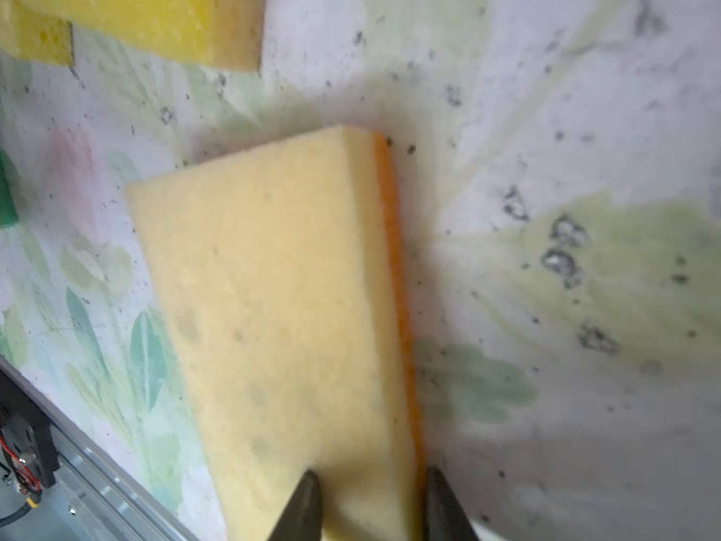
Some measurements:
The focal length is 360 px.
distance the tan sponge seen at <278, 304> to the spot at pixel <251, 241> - 1.4 centimeters
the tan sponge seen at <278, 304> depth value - 7.8 centimeters
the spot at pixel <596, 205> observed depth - 6.2 centimeters
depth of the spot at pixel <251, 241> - 7.7 centimeters
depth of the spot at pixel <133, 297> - 15.3 centimeters
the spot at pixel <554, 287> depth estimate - 6.8 centimeters
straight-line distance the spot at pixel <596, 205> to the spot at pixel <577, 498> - 5.9 centimeters
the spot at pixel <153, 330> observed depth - 15.2 centimeters
